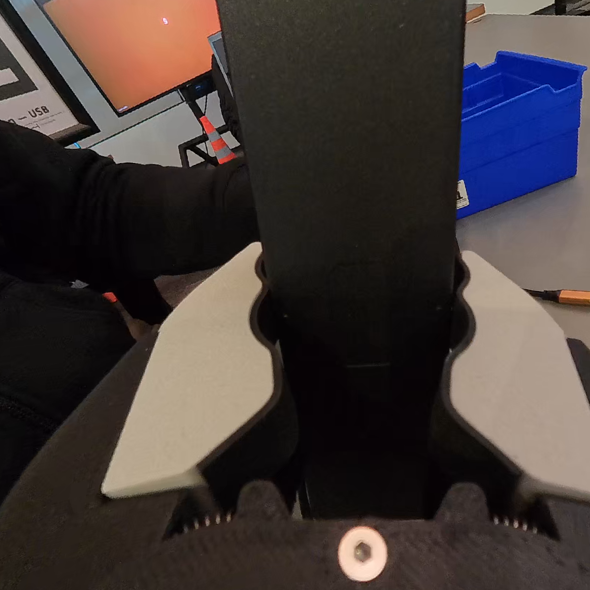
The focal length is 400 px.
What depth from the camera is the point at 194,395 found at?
79mm

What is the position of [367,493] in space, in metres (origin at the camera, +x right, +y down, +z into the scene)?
(0.025, 0.063, 0.126)

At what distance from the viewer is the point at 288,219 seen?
0.092 meters

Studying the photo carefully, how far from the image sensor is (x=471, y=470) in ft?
0.215

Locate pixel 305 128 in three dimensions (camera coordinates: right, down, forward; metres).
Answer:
(0.003, -0.035, 0.083)

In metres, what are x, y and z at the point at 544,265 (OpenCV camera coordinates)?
(0.204, -0.023, 0.290)

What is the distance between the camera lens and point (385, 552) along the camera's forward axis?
0.163 feet

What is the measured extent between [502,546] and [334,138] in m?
0.076

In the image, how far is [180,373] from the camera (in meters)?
0.084

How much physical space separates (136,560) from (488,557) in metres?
0.043

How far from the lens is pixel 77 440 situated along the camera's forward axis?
7.4 cm

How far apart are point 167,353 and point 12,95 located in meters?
0.818

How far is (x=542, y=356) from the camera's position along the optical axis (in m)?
0.077

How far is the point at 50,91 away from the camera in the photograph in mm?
753

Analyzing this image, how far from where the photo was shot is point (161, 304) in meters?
0.626
